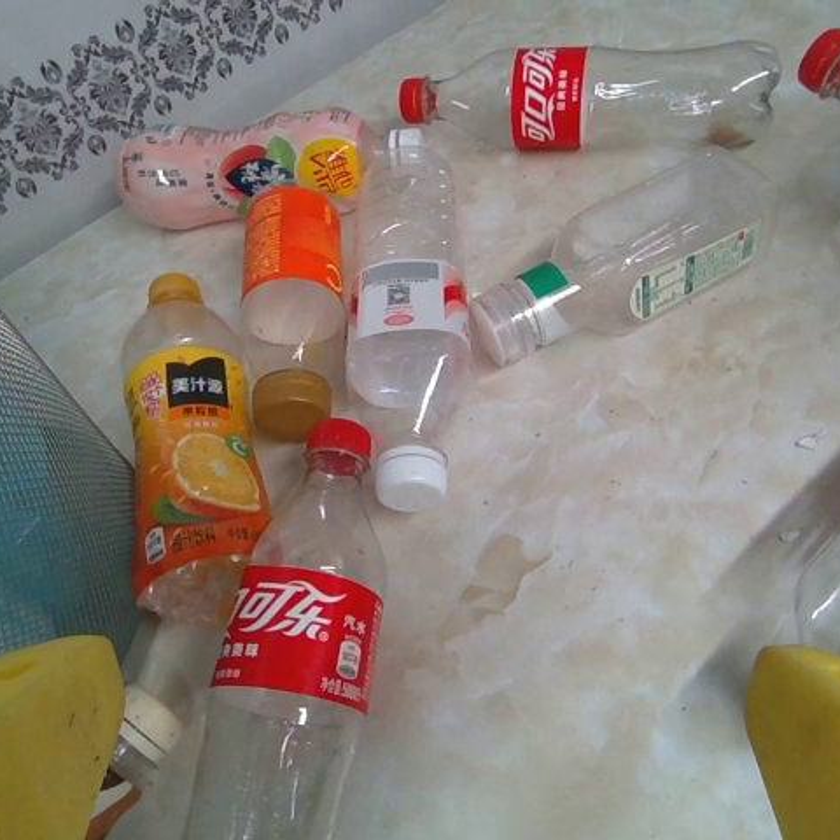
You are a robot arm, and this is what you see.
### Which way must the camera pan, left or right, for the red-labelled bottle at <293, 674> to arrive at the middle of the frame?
left

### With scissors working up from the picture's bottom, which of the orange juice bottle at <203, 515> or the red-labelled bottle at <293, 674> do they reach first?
the red-labelled bottle

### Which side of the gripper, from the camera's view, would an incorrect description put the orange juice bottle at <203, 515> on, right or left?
right

